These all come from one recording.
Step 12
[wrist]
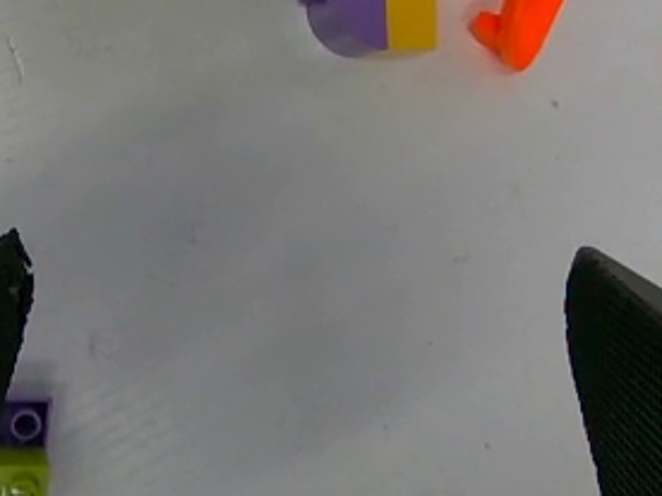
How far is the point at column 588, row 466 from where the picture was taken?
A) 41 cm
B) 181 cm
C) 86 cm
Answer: A
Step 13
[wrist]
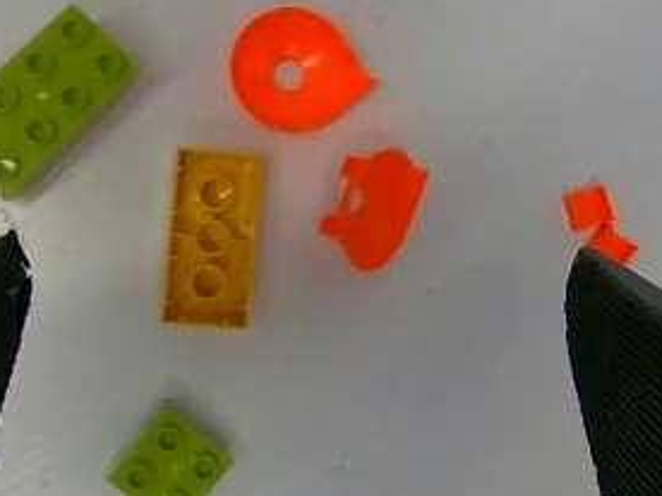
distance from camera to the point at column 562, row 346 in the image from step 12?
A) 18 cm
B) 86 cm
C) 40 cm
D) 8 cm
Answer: C
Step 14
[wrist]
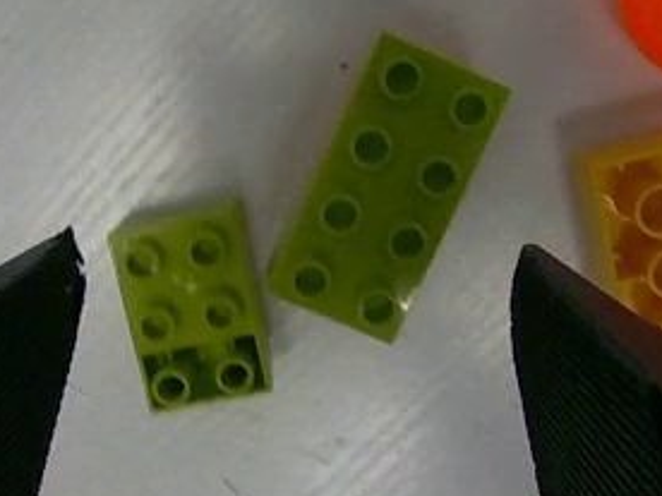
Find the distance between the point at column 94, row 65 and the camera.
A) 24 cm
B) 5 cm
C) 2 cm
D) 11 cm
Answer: A
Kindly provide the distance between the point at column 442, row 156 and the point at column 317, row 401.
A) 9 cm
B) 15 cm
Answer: A
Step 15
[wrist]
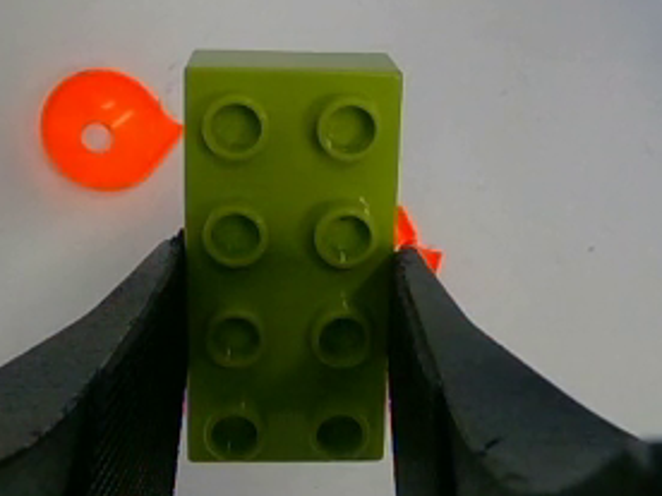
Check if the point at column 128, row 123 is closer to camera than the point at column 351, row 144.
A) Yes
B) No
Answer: B
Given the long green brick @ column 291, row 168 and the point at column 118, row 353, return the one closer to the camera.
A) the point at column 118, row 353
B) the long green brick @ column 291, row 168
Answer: A
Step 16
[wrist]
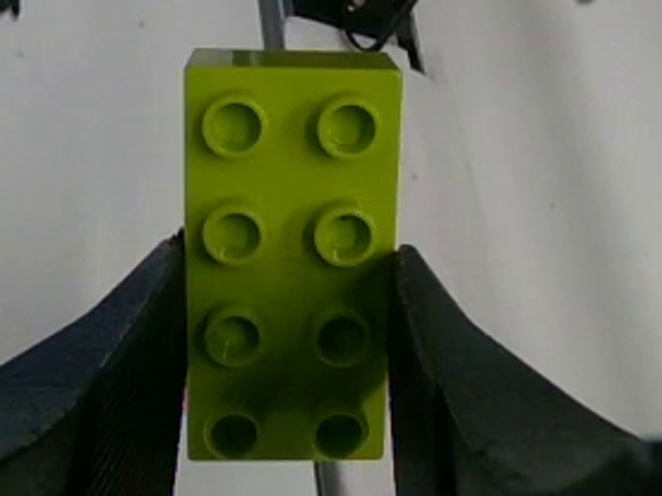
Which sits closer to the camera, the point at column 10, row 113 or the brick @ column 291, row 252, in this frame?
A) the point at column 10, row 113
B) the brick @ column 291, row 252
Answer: B
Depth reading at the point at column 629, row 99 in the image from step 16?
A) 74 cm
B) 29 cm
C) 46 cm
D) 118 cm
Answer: A
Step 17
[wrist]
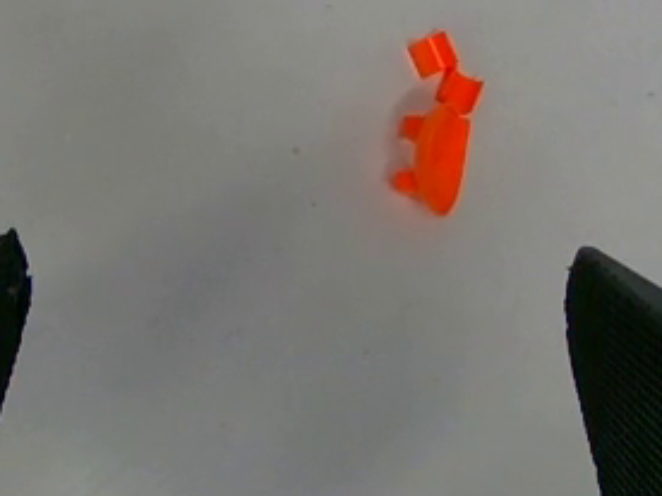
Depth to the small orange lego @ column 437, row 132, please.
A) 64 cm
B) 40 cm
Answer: B
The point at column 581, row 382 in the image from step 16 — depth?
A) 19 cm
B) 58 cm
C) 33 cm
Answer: B
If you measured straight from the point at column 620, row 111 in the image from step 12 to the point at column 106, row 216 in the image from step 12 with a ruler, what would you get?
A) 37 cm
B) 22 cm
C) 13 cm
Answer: B
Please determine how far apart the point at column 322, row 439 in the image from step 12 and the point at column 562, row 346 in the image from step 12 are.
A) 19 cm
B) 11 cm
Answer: B
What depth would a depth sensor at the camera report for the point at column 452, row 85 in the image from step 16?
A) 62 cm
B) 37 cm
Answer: A
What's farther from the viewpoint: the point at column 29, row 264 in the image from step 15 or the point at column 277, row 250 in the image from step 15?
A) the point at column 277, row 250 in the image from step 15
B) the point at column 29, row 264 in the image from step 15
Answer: B
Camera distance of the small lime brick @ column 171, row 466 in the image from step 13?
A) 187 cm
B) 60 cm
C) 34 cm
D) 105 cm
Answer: C
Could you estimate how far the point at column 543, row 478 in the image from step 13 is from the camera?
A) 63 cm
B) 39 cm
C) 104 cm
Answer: B
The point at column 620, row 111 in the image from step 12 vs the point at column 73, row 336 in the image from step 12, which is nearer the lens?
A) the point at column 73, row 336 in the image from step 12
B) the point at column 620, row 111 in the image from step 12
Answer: A
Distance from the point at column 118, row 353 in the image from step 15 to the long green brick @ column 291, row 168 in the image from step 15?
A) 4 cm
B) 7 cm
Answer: A
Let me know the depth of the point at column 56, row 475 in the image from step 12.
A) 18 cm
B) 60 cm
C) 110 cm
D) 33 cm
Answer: D
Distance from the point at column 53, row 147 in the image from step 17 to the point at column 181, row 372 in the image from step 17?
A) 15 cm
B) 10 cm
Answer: B
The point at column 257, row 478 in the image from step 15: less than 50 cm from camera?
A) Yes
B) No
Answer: A
